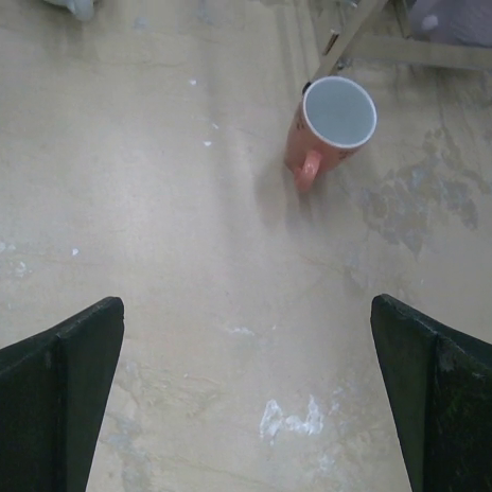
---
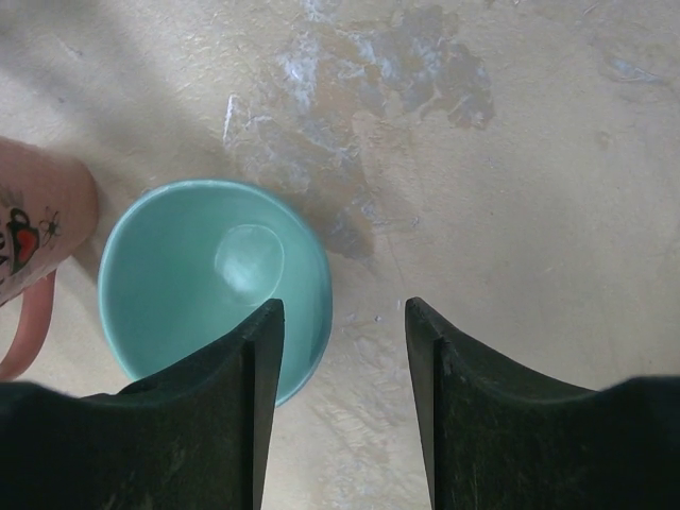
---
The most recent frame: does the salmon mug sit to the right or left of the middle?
left

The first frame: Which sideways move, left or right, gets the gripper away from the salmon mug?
left

